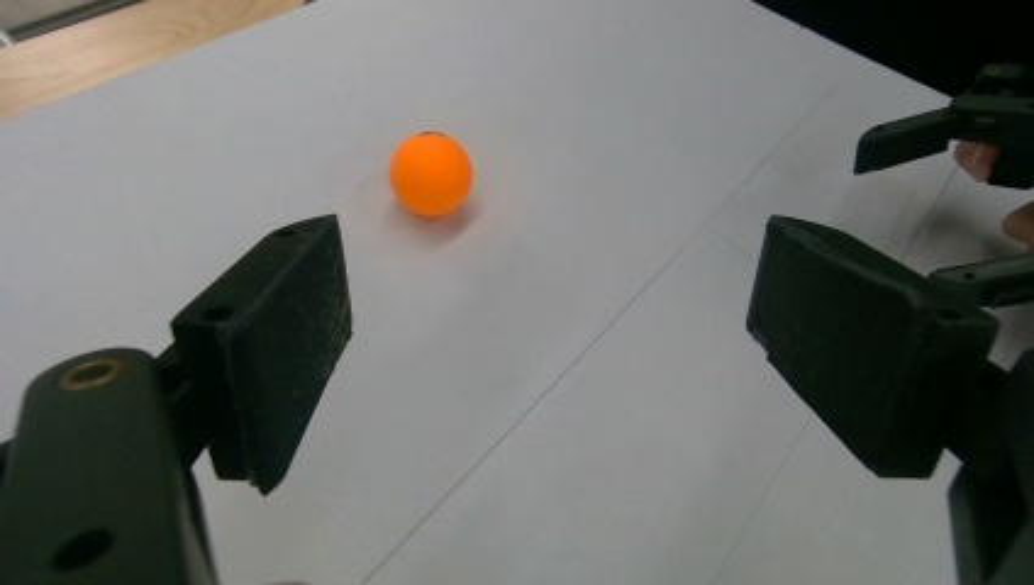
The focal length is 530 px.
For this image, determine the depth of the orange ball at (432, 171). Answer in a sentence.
The estimated depth of the orange ball at (432, 171) from the camera is 24.2 centimetres.
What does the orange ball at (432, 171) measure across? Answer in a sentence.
The real-world width of the orange ball at (432, 171) is close to 3.7 centimetres.
